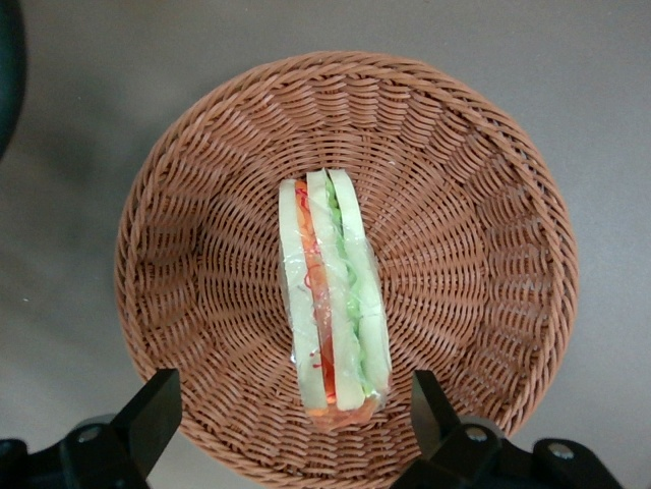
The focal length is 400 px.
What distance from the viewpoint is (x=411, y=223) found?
0.898ft

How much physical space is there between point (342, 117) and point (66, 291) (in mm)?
261

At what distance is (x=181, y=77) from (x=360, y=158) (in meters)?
0.145

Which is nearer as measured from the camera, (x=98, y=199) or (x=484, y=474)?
(x=484, y=474)

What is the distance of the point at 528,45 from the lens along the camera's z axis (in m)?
0.267

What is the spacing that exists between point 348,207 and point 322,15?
142 mm

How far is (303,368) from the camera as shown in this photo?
0.189 metres

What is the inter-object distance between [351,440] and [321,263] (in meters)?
0.156

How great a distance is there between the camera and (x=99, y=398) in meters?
0.333

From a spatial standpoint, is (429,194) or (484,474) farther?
(429,194)

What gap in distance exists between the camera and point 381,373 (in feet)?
0.605

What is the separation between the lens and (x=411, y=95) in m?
0.233

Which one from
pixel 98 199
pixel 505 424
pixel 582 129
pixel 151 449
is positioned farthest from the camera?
pixel 98 199

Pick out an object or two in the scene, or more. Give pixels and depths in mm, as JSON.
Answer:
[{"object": "sandwich", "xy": [333, 295], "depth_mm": 205}, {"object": "basket", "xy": [468, 265], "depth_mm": 278}]

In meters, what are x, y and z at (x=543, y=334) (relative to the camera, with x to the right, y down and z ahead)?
(0.134, 0.053, 0.244)

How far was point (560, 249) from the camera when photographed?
0.765ft

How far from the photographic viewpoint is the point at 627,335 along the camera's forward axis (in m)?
0.294

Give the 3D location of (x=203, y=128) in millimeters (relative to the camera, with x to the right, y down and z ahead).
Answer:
(-77, -75, 243)
